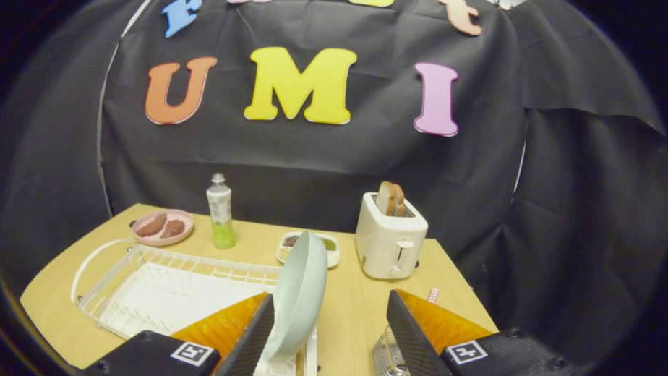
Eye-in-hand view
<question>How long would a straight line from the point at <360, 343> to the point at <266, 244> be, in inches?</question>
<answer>Roughly 15.3 inches</answer>
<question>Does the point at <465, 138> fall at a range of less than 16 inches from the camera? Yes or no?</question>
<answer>No</answer>
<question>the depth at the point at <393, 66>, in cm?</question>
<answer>Roughly 64.2 centimetres</answer>
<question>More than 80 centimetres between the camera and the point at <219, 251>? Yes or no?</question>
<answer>No</answer>
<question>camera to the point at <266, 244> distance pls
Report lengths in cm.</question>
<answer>Roughly 58.7 centimetres</answer>
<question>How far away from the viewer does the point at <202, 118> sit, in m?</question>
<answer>Roughly 0.661 metres</answer>
